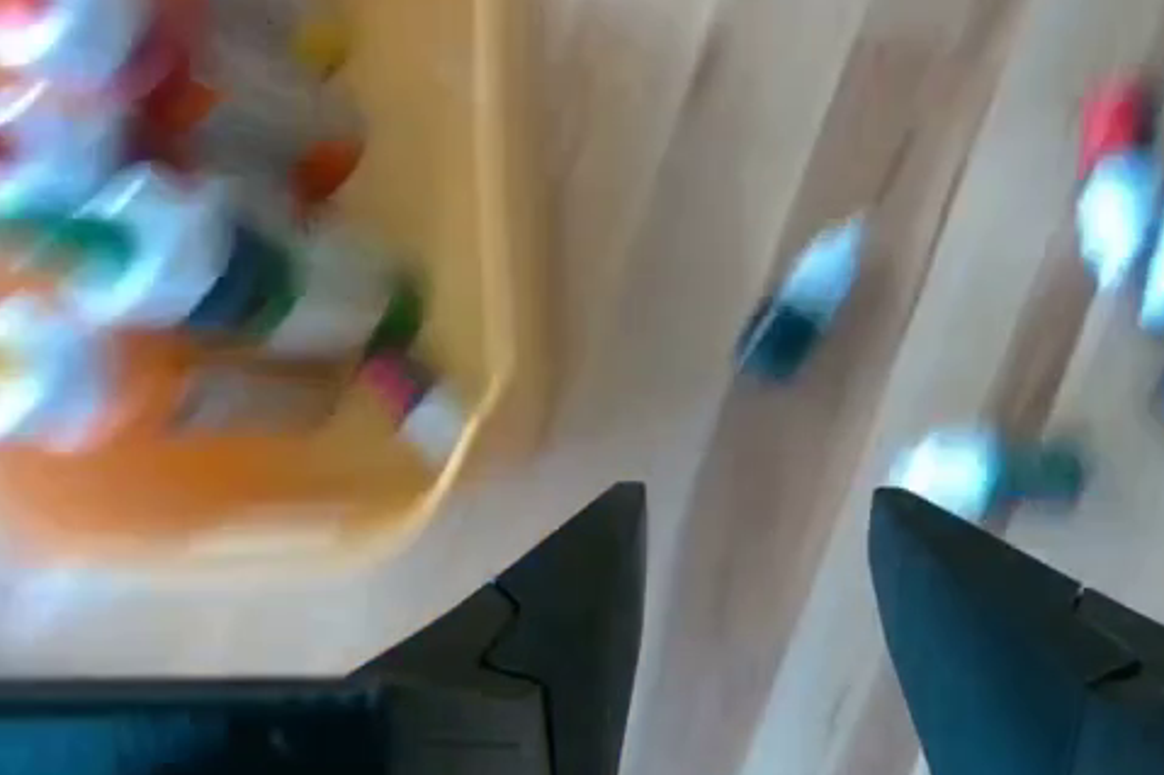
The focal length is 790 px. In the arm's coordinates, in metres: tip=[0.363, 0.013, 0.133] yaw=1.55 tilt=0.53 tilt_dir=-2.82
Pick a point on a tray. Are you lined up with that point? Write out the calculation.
Tray: pixel (283, 472)
Going straight down, the gripper lands at: (819, 520)
Error right in the image ~ -0.164 m
Error up in the image ~ 0.015 m
Image right, in the arm's axes = (cos(yaw), sin(yaw)) = (cos(1.55), sin(1.55)) = (0.021, 1.000)
Image up, in the arm's axes = (-sin(yaw), cos(yaw)) = (-1.000, 0.021)
Move = error right * image right + error up * image up = -0.164 * (0.021, 1.000) + 0.015 * (-1.000, 0.021) = (-0.018, -0.164) m
New position = tip + move = (0.363, 0.013) + (-0.018, -0.164) = (0.345, -0.151) m
Distance to move = sqrt((-0.018)**2 + (-0.164)**2) = 0.165 m
Lined up (within 0.02 m)? 0.165 >= 0.02, so no
